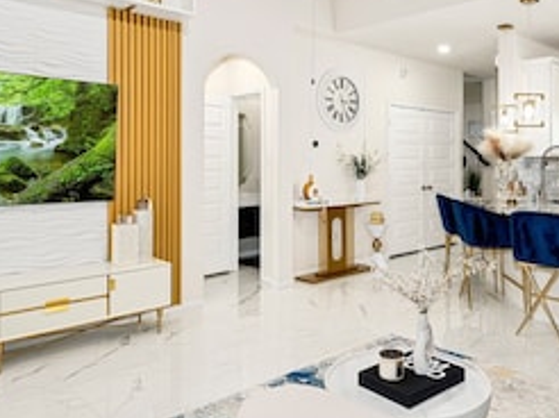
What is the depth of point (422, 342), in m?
2.186
